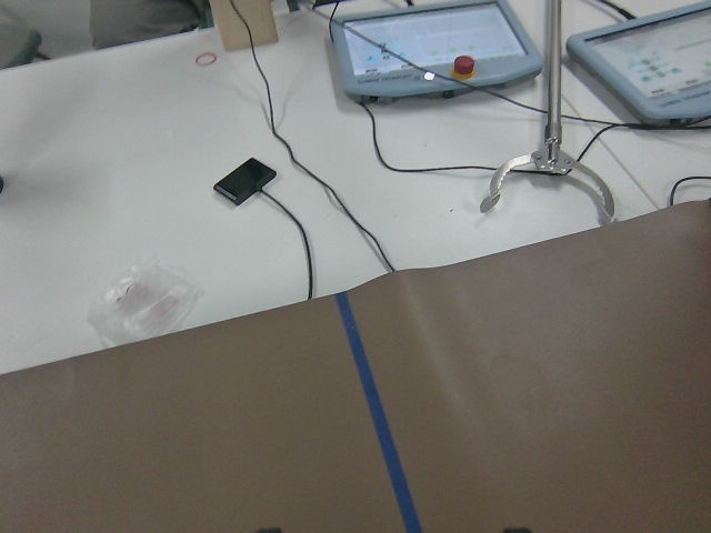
please estimate depth for the spot at (699, 304) 15.4 in
ok so the spot at (134, 262) and the spot at (649, 60), which one is further away from the camera in this shot the spot at (649, 60)
Which one is closer to the lens, the spot at (584, 241) or the spot at (232, 468), in this image? the spot at (232, 468)
